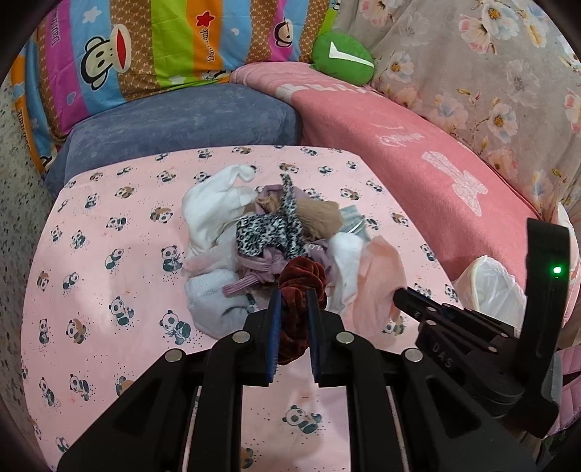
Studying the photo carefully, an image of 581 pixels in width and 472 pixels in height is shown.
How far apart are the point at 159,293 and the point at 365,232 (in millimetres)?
274

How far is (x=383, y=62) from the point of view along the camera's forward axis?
0.821 metres

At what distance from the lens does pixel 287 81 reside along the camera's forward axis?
64.6 cm

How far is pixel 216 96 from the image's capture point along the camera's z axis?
24.03 inches

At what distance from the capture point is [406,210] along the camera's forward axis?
1.573 ft

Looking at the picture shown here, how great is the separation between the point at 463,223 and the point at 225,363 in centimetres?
50.4

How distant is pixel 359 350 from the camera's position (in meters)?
0.068

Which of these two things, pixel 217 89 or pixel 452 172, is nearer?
pixel 452 172

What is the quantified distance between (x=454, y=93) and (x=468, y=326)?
1054 mm

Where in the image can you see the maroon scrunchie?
(300, 287)

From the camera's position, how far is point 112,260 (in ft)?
0.672

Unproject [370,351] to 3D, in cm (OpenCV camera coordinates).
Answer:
(2.6, 3.9, 6.7)

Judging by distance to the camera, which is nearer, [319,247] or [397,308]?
[397,308]

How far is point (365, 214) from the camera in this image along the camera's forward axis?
0.346 metres

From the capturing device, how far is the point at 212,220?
7.86 inches

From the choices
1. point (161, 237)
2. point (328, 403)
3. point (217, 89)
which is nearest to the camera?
point (328, 403)

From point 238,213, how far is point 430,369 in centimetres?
21.1

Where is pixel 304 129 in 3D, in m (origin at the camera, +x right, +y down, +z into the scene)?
(0.028, -0.350, 0.662)
